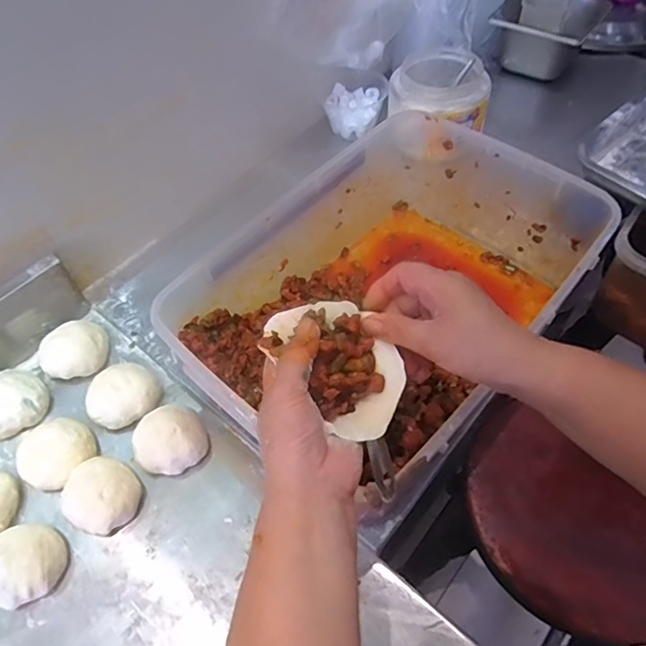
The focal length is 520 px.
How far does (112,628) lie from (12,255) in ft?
1.357

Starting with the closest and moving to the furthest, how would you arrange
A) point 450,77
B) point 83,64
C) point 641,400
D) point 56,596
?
1. point 641,400
2. point 56,596
3. point 83,64
4. point 450,77

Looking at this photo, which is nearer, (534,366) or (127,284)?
(534,366)

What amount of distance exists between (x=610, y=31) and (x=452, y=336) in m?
1.180

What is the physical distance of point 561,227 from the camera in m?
0.616

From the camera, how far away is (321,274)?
27.03 inches

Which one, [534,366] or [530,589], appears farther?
[530,589]

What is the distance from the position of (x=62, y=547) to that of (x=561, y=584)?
51.4 cm

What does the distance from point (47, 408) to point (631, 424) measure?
1.913 ft

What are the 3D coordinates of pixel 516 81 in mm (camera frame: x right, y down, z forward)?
(351, -437, 947)

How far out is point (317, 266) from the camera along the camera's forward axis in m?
0.690

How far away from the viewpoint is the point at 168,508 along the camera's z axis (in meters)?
0.544

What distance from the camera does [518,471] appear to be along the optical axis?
0.634 metres

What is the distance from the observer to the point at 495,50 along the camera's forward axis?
98.4cm

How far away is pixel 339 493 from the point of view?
12.42 inches

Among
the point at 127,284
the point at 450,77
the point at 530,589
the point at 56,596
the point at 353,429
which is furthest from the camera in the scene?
the point at 450,77

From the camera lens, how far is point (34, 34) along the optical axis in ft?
1.880

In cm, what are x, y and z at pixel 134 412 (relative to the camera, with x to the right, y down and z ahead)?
(-21.0, 9.9, 58.2)

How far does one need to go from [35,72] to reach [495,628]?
1.336 m

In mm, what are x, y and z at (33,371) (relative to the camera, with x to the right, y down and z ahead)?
(-350, 59, 632)

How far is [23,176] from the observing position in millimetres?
600

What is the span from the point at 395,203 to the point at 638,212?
0.307 m

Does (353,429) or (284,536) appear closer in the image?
(284,536)
